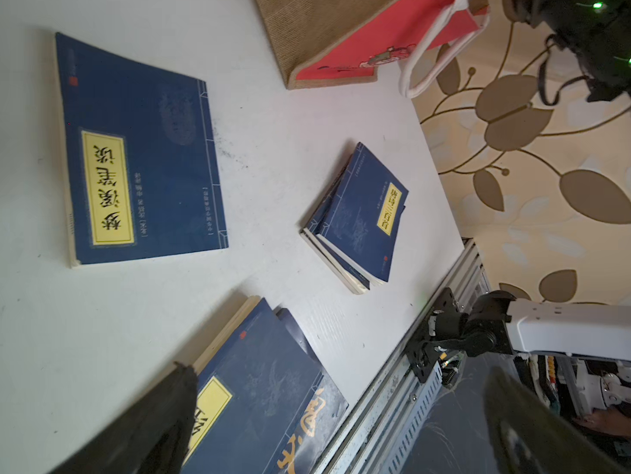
**Question:** Nudging the book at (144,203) sideways with fingers on its right side in the camera's view: away from the gripper or toward the gripper?
**Answer:** Away from the gripper.

**Question:** Would a sideways shift to the camera's left take the gripper away from or toward the book?
**Answer:** Toward.

